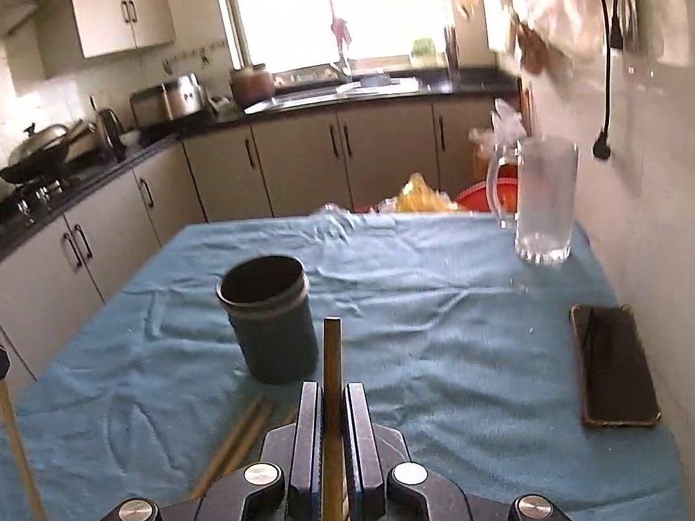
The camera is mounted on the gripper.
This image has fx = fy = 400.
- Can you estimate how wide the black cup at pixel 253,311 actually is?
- Roughly 0.069 m.
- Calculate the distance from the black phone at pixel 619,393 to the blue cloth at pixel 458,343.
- Around 0.171 m, point to point.
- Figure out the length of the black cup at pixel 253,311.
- Around 0.123 m long.
